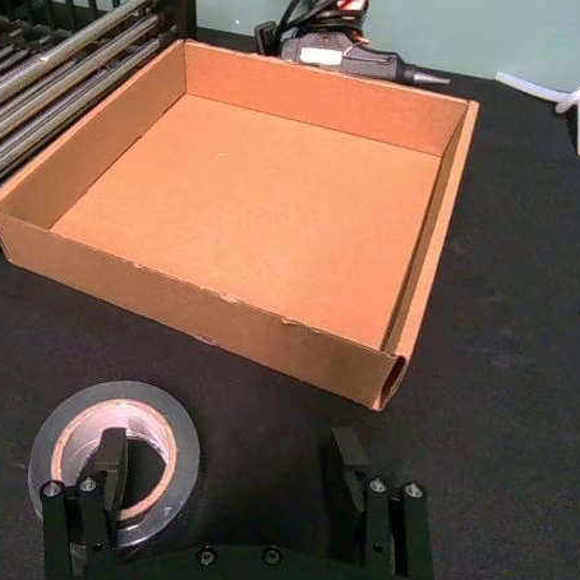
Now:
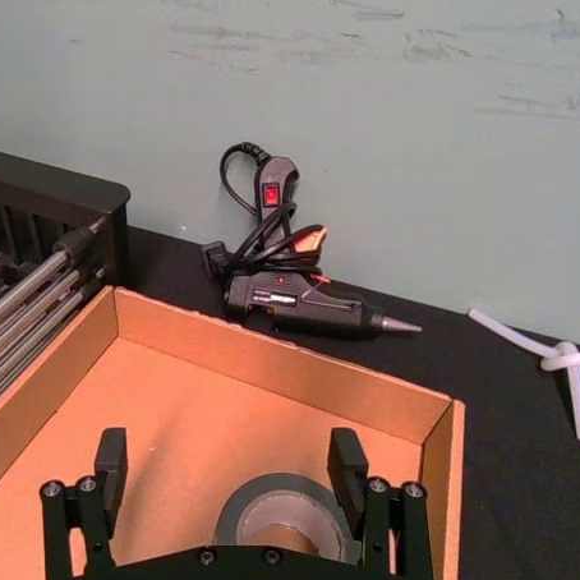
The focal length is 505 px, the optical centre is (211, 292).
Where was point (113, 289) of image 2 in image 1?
[183, 42]
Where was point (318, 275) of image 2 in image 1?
[360, 35]
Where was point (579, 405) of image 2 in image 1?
out of view
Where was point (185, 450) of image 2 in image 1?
[247, 158]
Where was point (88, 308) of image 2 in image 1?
[165, 52]
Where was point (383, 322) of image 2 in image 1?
[415, 76]
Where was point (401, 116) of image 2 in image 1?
out of view
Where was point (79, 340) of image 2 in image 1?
[159, 78]
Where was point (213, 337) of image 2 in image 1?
[269, 78]
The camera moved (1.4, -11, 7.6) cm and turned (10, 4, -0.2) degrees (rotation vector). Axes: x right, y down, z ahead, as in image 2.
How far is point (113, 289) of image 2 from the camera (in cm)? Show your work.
In image 1: (183, 42)
Lens distortion: small
Corrected for the turn = (183, 42) rotated by (-10, -4, 0.2) degrees = (151, 143)
Disparity in y = 143 - 289 = -146 px
Pixels from centre = 143 - 292 = -149 px
Depth = (focal length * move down - pixels from centre * move ahead) / disparity = (505 * (-11) - (-149) * 7.6) / (-146) = (-5555 - (-1132.4)) / (-146) = -4422.6 / (-146) = 30.3 cm
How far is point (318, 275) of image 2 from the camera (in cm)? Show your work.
In image 1: (360, 35)
Lens distortion: small
Corrected for the turn = (360, 35) rotated by (-10, -4, 0.2) degrees = (314, 142)
Disparity in y = 142 - 275 = -133 px
Pixels from centre = 142 - 292 = -150 px
Depth = (focal length * move down - pixels from centre * move ahead) / disparity = (505 * (-11) - (-150) * 7.6) / (-133) = (-5555 - (-1140)) / (-133) = -4415 / (-133) = 33.2 cm
